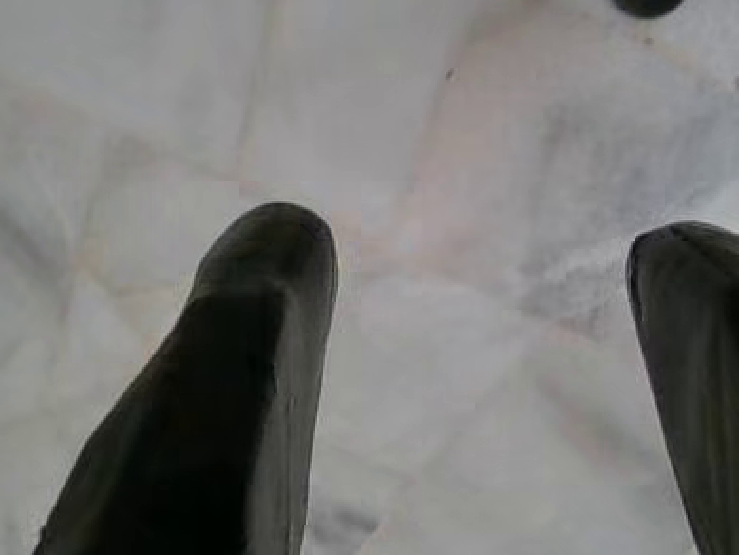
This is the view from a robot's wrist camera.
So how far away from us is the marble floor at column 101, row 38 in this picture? Its depth is about 24.7 in.
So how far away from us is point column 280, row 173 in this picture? Its depth is about 25.9 in.
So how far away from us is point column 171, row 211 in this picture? Its depth is about 27.3 in.
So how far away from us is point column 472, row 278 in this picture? Its depth is about 26.4 in.
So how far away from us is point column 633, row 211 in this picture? Its depth is about 24.2 in.
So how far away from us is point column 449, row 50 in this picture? Its depth is about 22.9 in.
